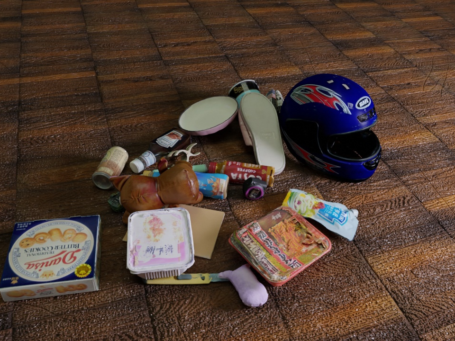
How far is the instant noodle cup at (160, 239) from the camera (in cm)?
94.3
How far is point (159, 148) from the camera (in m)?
1.195
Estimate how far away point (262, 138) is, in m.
1.235
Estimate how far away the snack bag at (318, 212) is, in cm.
109.2
